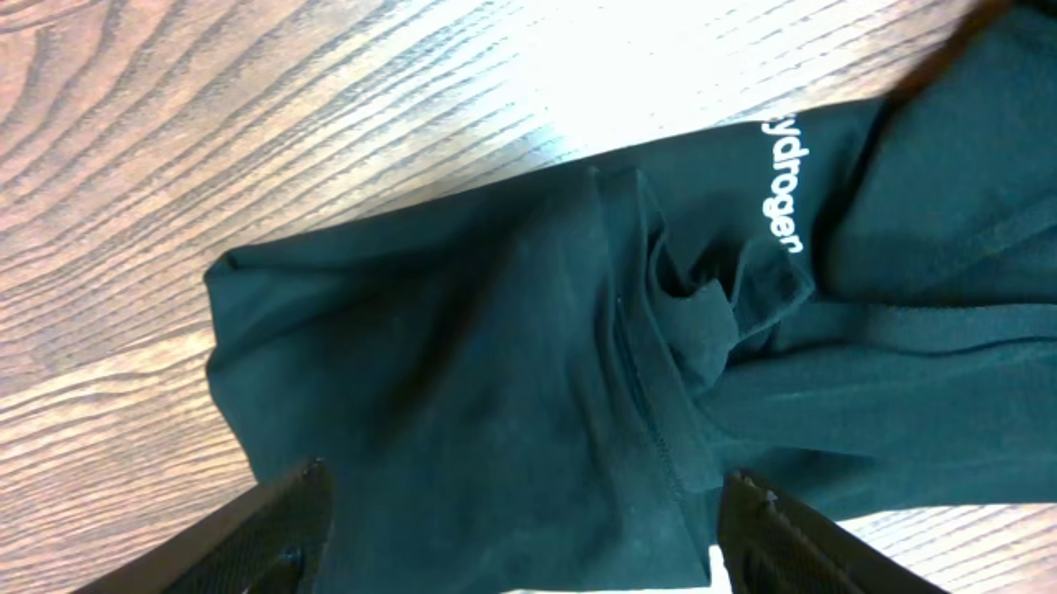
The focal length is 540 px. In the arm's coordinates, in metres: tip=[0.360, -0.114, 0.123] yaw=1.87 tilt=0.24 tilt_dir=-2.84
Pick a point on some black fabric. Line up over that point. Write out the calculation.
Black fabric: pixel (603, 330)
Where the gripper would land: (527, 329)
Offset right in the picture ≈ 0.028 m
Offset up in the picture ≈ 0.000 m
Picture right, in the arm's axes = (cos(yaw), sin(yaw)) = (cos(1.87), sin(1.87)) = (-0.295, 0.956)
Picture up, in the arm's axes = (-sin(yaw), cos(yaw)) = (-0.956, -0.295)
Move = offset right · picture right + offset up · picture up = 0.028 · (-0.295, 0.956) + 0.000 · (-0.956, -0.295) = (-0.008, 0.027) m
Target = tip + move = (0.360, -0.114) + (-0.008, 0.027) = (0.352, -0.087) m
Distance to move = √((-0.008)² + 0.027²) = 0.028 m
Already lined up (within 0.02 m)? 0.028 ≥ 0.02, so no
